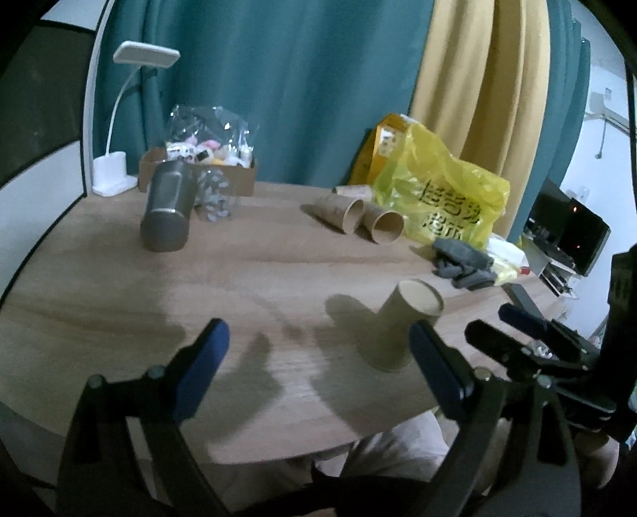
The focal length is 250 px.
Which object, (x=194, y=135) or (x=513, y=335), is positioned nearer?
(x=513, y=335)

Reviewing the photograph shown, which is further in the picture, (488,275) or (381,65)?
(381,65)

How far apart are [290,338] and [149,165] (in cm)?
42.8

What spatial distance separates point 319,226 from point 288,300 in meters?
0.211

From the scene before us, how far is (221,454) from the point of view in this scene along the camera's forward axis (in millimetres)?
124

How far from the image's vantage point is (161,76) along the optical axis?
1.126 ft

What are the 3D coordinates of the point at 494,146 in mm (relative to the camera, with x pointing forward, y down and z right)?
(598, -374, 598)

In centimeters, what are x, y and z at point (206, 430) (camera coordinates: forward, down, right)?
(13.6, 13.1, -8.4)

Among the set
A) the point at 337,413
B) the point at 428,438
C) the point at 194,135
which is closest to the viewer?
the point at 337,413

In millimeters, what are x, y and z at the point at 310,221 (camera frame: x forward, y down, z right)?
(472, -70, -12)

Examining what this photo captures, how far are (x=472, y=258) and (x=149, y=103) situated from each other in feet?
2.453

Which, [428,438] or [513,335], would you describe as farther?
[513,335]

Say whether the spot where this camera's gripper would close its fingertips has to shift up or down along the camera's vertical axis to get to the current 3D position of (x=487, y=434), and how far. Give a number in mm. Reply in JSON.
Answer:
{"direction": "down", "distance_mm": 16}

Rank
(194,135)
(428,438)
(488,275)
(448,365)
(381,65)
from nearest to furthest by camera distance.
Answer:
(448,365)
(428,438)
(488,275)
(194,135)
(381,65)

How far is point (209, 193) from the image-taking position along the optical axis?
1.152ft

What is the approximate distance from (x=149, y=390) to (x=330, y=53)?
66.7 cm

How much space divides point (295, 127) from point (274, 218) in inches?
11.23

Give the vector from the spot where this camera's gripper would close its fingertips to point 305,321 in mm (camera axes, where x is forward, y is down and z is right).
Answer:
(131, 35, -12)

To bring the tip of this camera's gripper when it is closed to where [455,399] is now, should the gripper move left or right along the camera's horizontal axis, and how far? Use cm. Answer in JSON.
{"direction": "right", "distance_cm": 4.9}

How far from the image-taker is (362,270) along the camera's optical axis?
14.62 inches

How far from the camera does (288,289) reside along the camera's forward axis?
0.977 feet

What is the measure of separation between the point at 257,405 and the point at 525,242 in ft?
5.092

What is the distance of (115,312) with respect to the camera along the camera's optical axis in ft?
0.616

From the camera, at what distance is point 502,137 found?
558mm

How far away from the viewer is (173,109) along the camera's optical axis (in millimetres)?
394

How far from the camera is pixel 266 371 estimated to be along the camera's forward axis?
198mm

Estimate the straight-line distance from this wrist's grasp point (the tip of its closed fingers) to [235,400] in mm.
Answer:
111
